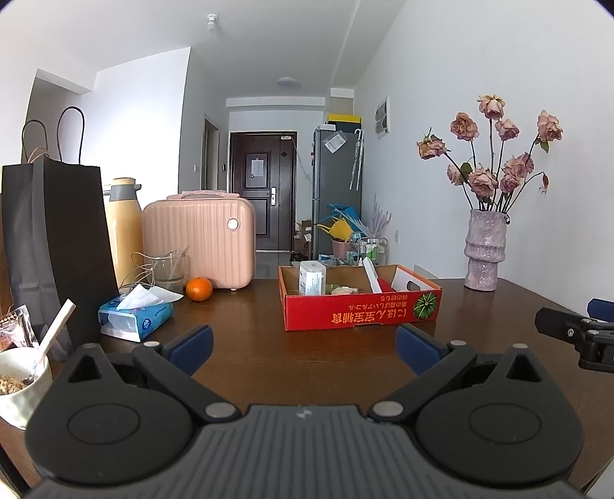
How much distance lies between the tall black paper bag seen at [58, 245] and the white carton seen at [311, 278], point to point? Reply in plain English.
About 18 inches, straight-line.
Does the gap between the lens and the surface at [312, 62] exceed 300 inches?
No
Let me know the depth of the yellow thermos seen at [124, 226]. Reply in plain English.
Around 27 inches.
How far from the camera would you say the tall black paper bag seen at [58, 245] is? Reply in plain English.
13 inches.
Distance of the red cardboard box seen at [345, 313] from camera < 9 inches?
No
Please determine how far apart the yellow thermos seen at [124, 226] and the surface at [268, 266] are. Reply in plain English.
My estimate is 138 inches.
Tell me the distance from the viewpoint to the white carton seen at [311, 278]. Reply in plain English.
Somewhere near 22 inches.
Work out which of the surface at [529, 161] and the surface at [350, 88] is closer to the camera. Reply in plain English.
The surface at [529, 161] is closer to the camera.
